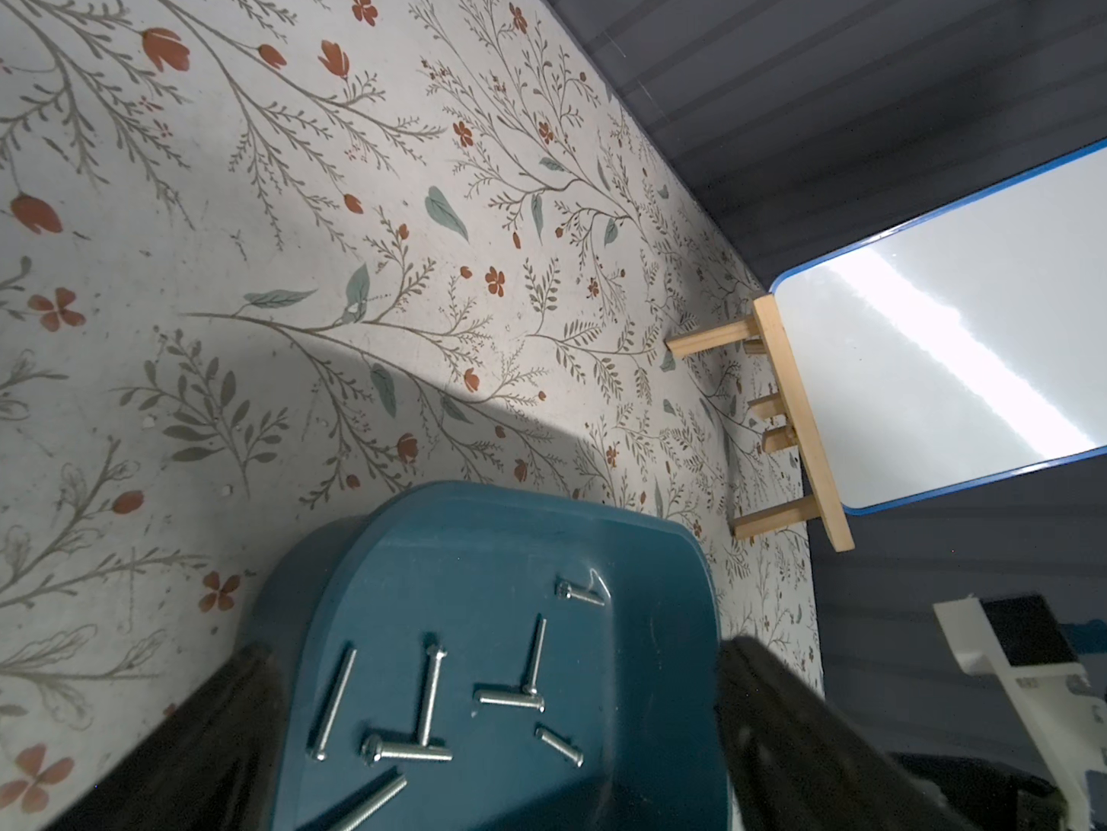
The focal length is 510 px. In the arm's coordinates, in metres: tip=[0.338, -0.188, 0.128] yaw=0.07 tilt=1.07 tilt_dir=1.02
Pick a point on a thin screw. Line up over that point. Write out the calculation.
Thin screw: at (350, 654)
Going straight down, the gripper lands at: (250, 619)
Offset right in the image ~ 0.035 m
Offset up in the image ~ -0.013 m
Image right, in the arm's axes = (cos(yaw), sin(yaw)) = (cos(0.07), sin(0.07)) = (0.998, 0.070)
Image up, in the arm's axes = (-sin(yaw), cos(yaw)) = (-0.070, 0.998)
Move = offset right * image right + offset up * image up = 0.035 * (0.998, 0.070) + (-0.013) * (-0.070, 0.998) = (0.036, -0.011) m
Target = tip + move = (0.338, -0.188) + (0.036, -0.011) = (0.374, -0.199) m
Length of the move = sqrt(0.036**2 + (-0.011)**2) = 0.038 m
Lined up to begin with (within 0.02 m)? 0.038 >= 0.02, so no
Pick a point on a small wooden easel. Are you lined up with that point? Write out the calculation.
Small wooden easel: at (756, 330)
Going straight down, the gripper lands at: (250, 619)
Offset right in the image ~ 0.335 m
Offset up in the image ~ 0.175 m
Image right, in the arm's axes = (cos(yaw), sin(yaw)) = (cos(0.07), sin(0.07)) = (0.998, 0.070)
Image up, in the arm's axes = (-sin(yaw), cos(yaw)) = (-0.070, 0.998)
Move = offset right * image right + offset up * image up = 0.335 * (0.998, 0.070) + 0.175 * (-0.070, 0.998) = (0.322, 0.198) m
Target = tip + move = (0.338, -0.188) + (0.322, 0.198) = (0.660, 0.010) m
Length of the move = sqrt(0.322**2 + 0.198**2) = 0.378 m
Lined up (within 0.02 m)? 0.378 >= 0.02, so no
